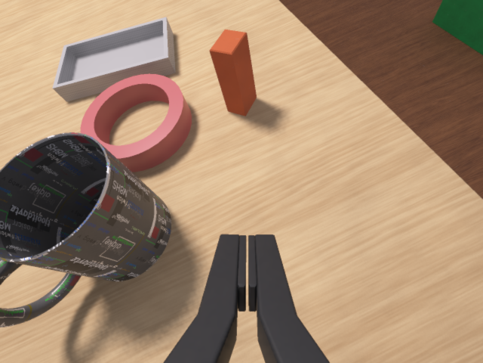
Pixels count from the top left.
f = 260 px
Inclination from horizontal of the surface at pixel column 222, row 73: 90 degrees
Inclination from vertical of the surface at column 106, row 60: 90 degrees
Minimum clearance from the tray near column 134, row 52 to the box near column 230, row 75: 0.088 m
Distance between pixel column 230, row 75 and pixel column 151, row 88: 0.102 m
